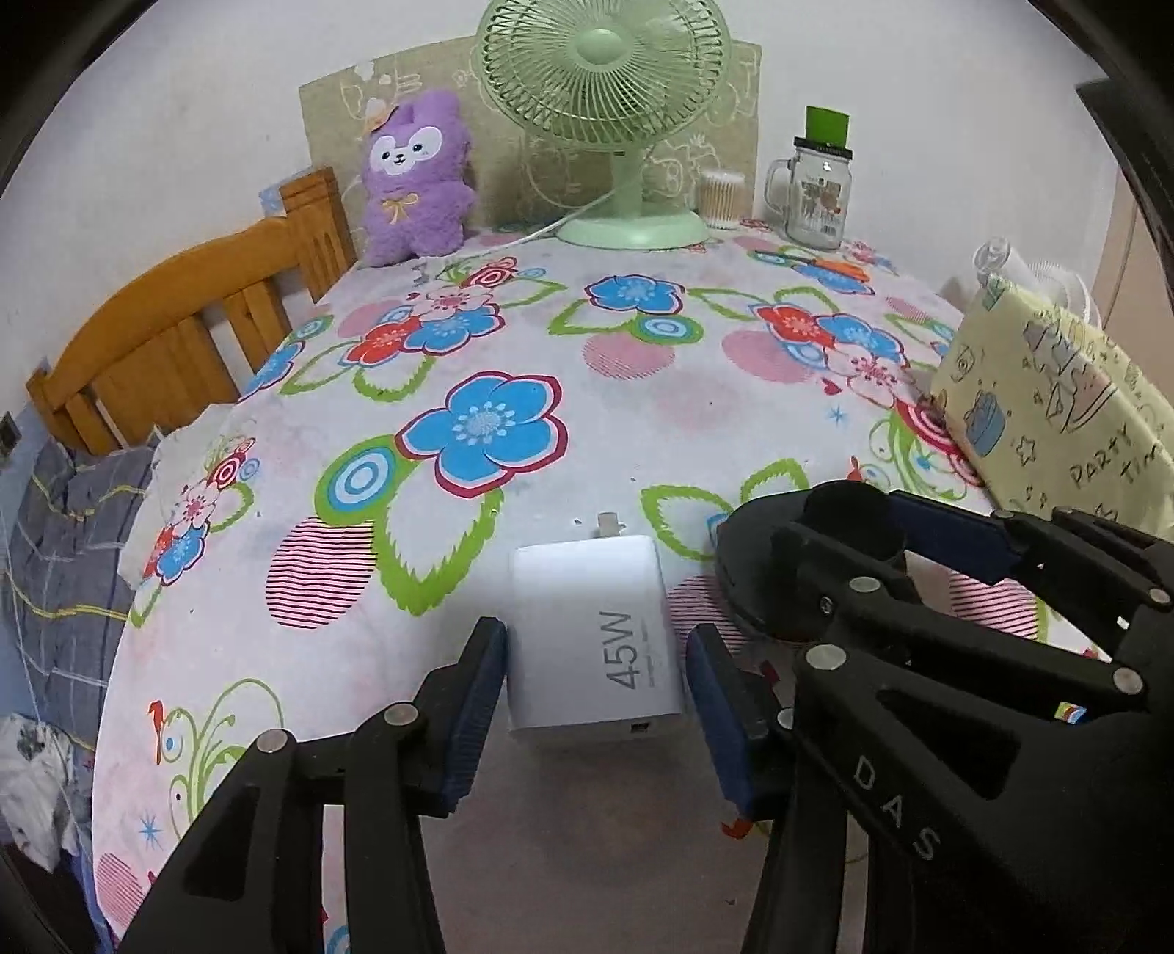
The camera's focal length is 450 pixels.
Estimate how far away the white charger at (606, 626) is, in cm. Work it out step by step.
True size ≈ 4.1 cm
Edge pixels: (509, 638), (669, 619)
Size in pixels = sqrt((669 - 509)^2 + (638 - 619)^2) = 161 px
Distance = focal length * true size / size in pixels = 450 * 4.1 / 161 = 11.5 cm
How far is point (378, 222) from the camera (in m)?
0.39
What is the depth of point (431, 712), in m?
0.08
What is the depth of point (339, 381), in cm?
25.9
